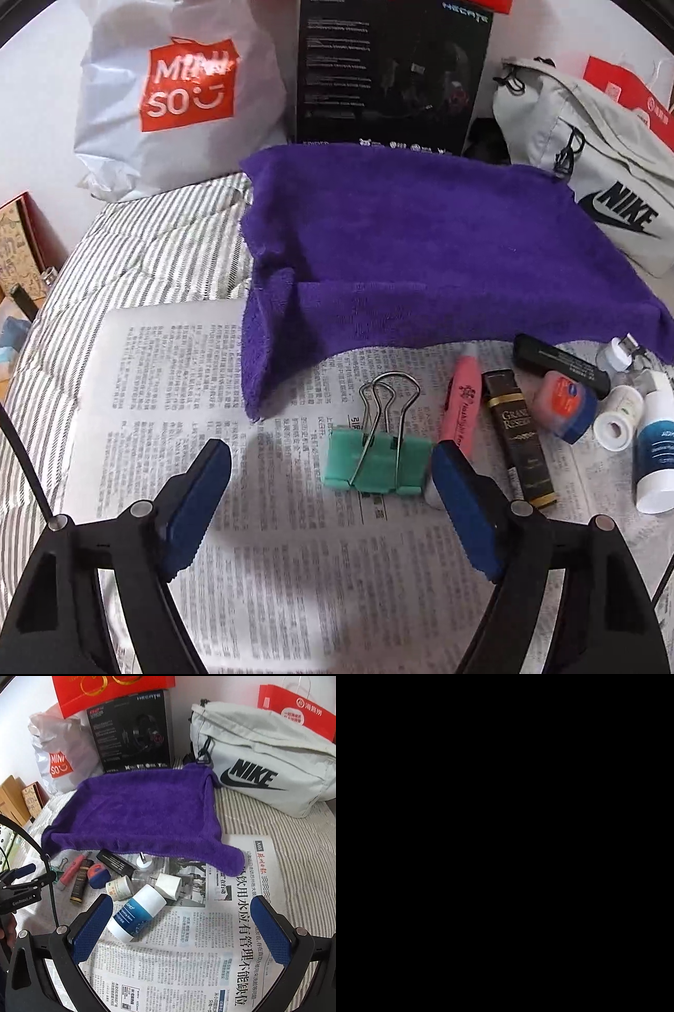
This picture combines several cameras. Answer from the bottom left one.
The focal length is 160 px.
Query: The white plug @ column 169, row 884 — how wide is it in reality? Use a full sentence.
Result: The true width of the white plug @ column 169, row 884 is 32 millimeters.
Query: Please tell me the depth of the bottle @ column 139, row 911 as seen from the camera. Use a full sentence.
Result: Along the camera's viewing axis, the bottle @ column 139, row 911 is 168 millimeters out.
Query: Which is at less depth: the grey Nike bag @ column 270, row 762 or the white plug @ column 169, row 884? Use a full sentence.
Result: From the camera's viewpoint, the closer of the grey Nike bag @ column 270, row 762 and the white plug @ column 169, row 884 is the white plug.
